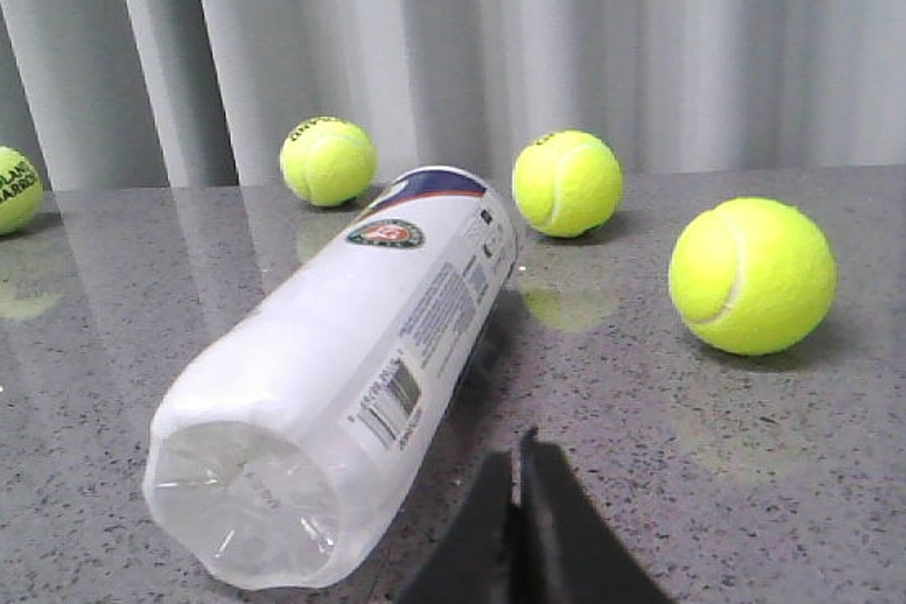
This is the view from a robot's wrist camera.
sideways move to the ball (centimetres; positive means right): +9.4
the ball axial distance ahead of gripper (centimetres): 19.8
